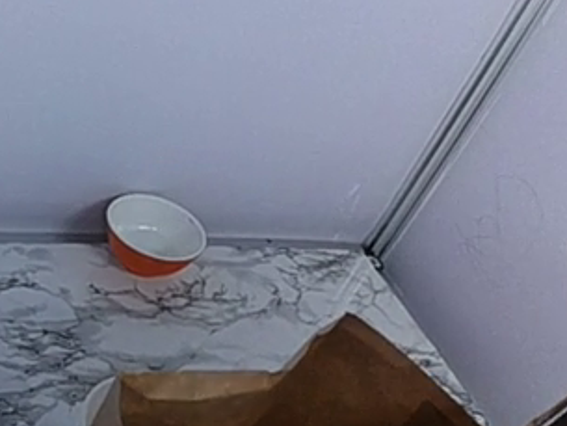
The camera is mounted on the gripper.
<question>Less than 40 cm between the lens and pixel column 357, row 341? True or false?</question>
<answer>True.</answer>
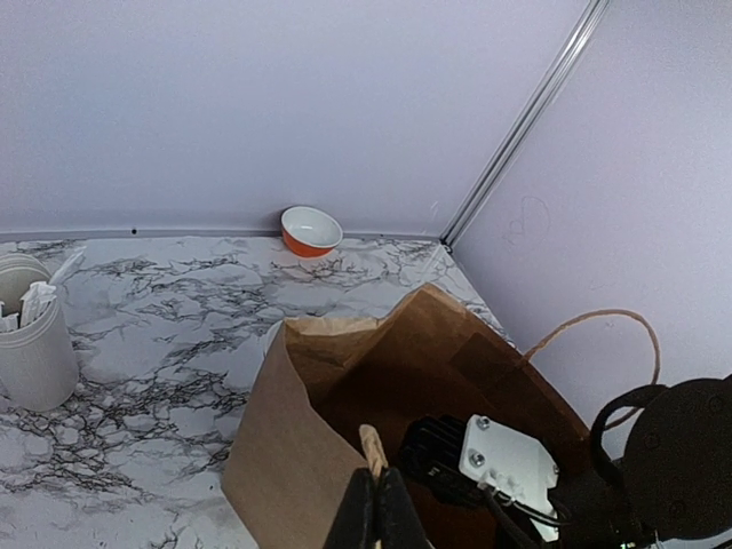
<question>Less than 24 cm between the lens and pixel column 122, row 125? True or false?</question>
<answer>False.</answer>
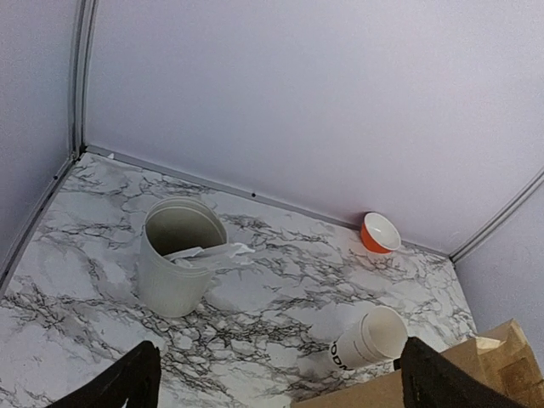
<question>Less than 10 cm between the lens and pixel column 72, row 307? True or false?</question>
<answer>False.</answer>
